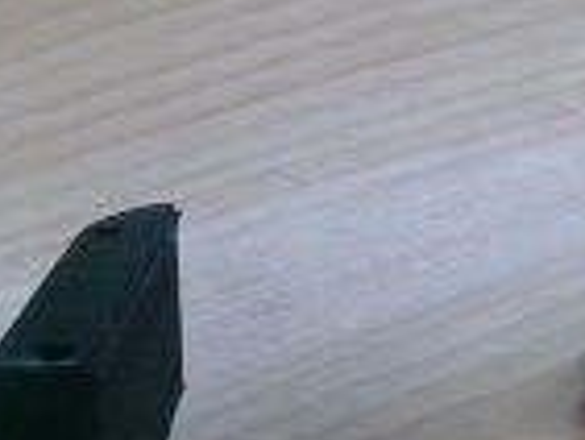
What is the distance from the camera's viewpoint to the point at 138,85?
0.165 meters

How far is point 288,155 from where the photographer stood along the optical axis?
0.159m

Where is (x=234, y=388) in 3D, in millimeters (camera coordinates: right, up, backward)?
(-9, -26, -137)

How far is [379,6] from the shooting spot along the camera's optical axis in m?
0.179

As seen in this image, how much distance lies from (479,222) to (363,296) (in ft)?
0.084

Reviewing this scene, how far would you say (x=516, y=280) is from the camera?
0.491 ft

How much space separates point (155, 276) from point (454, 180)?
0.265 ft

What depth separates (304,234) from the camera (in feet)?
0.498

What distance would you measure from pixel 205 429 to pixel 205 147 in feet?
0.166

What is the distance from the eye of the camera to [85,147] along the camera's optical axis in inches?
6.20

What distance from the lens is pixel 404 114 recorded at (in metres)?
0.166

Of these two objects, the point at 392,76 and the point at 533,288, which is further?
the point at 392,76

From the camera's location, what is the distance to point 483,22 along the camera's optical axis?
7.02 inches

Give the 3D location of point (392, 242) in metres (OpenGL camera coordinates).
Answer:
(0.017, -0.004, -0.152)

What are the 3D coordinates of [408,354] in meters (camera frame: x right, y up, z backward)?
(0.018, -0.021, -0.142)

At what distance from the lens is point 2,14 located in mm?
171

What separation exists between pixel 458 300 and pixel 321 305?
0.023m

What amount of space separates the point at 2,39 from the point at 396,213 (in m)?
0.080

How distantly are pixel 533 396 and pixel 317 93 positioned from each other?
6.6cm
